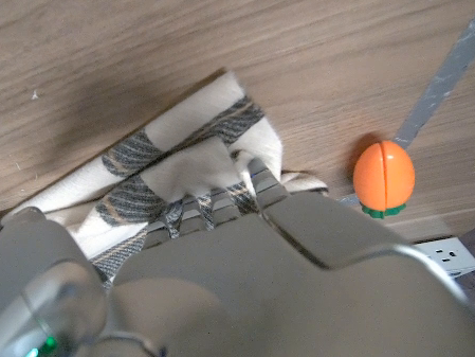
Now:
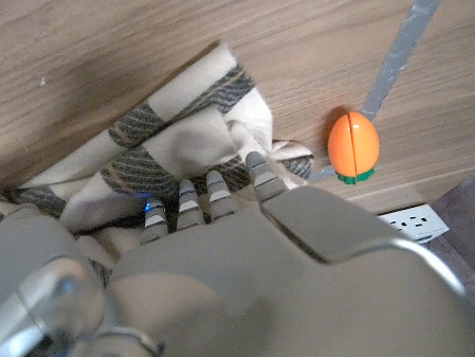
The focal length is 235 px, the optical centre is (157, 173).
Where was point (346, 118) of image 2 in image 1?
[378, 146]
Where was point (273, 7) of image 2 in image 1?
[303, 20]
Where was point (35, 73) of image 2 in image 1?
[26, 85]
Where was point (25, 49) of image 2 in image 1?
[14, 58]
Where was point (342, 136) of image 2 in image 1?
[372, 166]
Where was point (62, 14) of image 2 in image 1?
[57, 20]
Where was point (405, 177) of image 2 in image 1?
[435, 209]
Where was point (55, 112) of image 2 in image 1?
[49, 128]
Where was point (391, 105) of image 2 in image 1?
[430, 133]
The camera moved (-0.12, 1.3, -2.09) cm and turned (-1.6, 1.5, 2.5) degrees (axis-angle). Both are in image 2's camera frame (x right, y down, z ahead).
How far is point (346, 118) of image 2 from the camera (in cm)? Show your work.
Match in image 1: (378, 146)
Lens distortion: small
With the camera's turn undone = (378, 146) rotated by (1.6, -1.5, -2.5) degrees = (366, 131)
Parallax in x = 366 − 346 = 20 px
Pixels from centre = 366 − 157 = 209 px
Depth = (focal length × move right − pixels from centre × move ahead) / parallax = (235 × (-0.12) − 209 × (-2.09)) / 20 = (-28.2 − (-436.81)) / 20 = 408.61 / 20 = 20.4 cm
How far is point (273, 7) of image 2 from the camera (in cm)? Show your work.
Match in image 1: (303, 20)
Lens distortion: small, but non-square pixels can throw off triangulation
Estimated depth ≈ 13.9 cm
